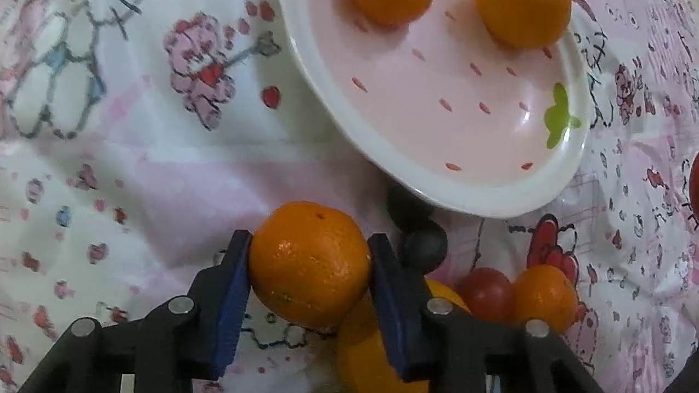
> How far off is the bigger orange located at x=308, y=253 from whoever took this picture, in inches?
3.8 in.
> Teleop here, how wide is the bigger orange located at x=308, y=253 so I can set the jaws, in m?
0.039 m.
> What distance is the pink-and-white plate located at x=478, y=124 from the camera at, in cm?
16.8 cm.
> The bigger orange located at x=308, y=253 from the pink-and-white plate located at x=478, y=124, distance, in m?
0.125 m.
